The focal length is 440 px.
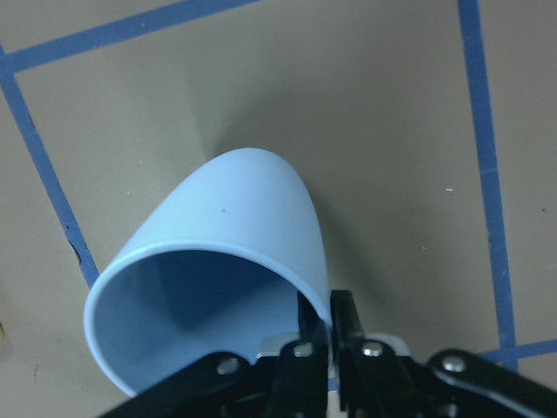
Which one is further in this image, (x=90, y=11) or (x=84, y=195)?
(x=84, y=195)

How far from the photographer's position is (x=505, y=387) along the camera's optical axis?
0.309 ft

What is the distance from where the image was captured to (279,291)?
0.661 ft

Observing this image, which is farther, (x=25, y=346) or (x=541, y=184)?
(x=25, y=346)

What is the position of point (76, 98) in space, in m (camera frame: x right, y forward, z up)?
(-0.107, 0.238, 0.059)

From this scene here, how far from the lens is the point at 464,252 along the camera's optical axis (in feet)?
0.822

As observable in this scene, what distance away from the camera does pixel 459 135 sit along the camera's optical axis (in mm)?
229

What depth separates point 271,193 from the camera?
165mm

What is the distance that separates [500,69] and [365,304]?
0.149m

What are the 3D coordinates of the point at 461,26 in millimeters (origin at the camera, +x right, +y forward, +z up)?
(89, 211, 89)

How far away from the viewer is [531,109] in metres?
0.221

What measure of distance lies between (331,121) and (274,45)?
48 millimetres

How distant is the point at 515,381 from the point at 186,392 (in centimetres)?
7.3

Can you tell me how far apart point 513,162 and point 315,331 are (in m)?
0.167

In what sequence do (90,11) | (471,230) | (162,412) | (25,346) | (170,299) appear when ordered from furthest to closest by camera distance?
1. (25,346)
2. (471,230)
3. (90,11)
4. (170,299)
5. (162,412)

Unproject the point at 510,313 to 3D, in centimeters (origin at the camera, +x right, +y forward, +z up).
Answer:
(14.0, 26.1, -6.3)

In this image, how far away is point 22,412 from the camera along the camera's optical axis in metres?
0.316

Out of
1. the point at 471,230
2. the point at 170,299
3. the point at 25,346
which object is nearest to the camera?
the point at 170,299

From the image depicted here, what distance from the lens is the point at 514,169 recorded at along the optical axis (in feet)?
0.762

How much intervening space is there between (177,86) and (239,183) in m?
0.097

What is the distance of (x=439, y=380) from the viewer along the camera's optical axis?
0.329 feet

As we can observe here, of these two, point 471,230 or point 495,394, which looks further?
point 471,230

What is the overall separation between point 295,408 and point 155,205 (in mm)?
191
